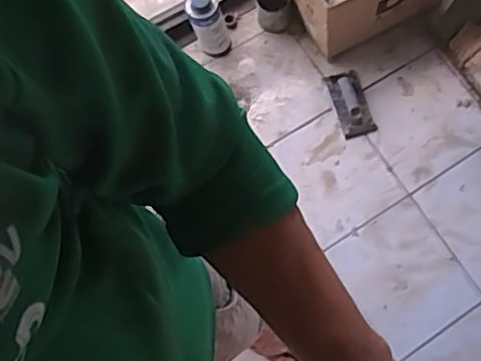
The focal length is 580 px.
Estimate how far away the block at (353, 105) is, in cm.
151.8
